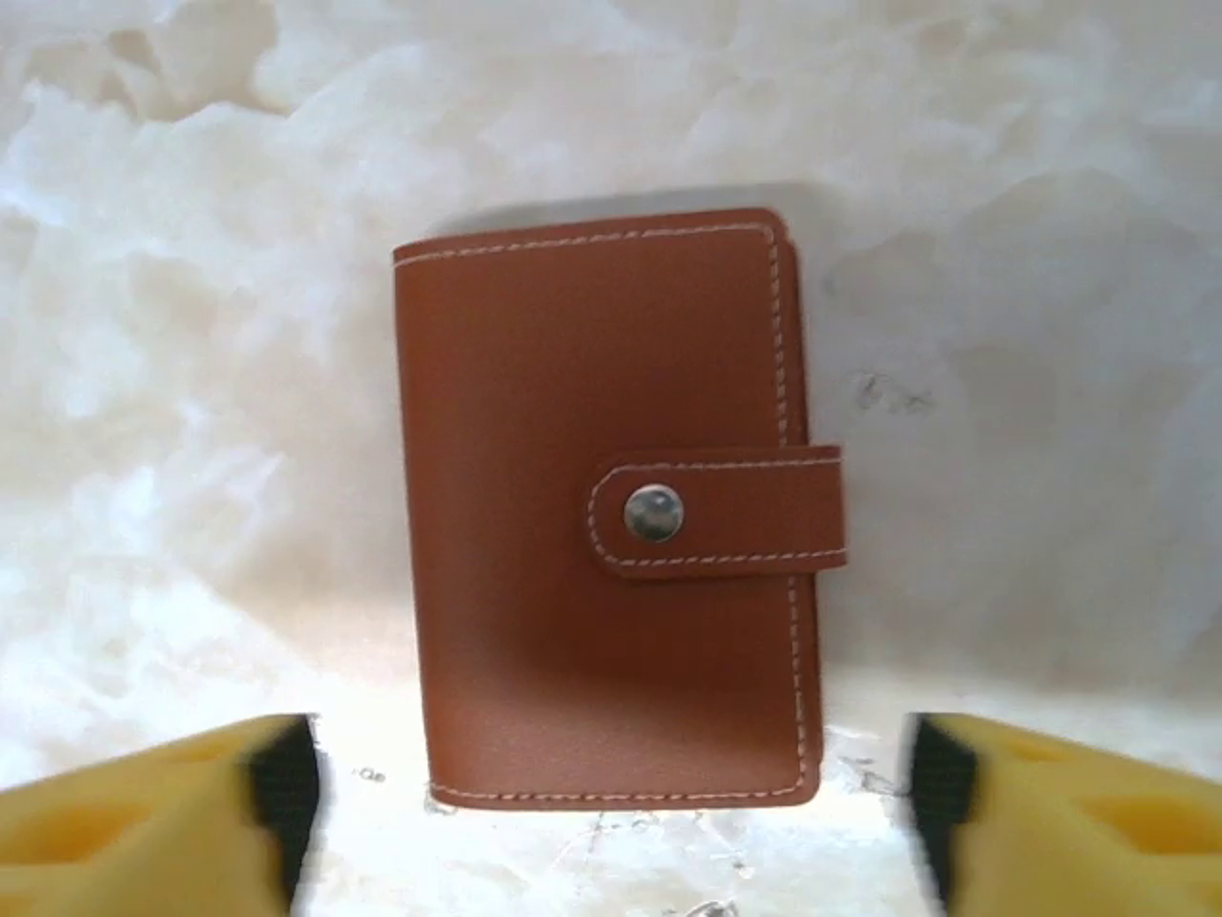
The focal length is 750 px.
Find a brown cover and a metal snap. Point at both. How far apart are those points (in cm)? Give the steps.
Brown cover: at (587, 362), depth ≈ 13.0 cm
Metal snap: at (655, 507), depth ≈ 12.7 cm
Difference in the image plane ≈ 2.7 cm
Depth difference = 13.0 - 12.7 = 0.3 cm
Straight-line distance = √(difference in the image plane² + depth difference²) = √(2.7² + 0.3²) = 2.7 cm
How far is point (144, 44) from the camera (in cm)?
16.2
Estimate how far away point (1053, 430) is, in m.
0.14
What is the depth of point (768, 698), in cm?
12.9
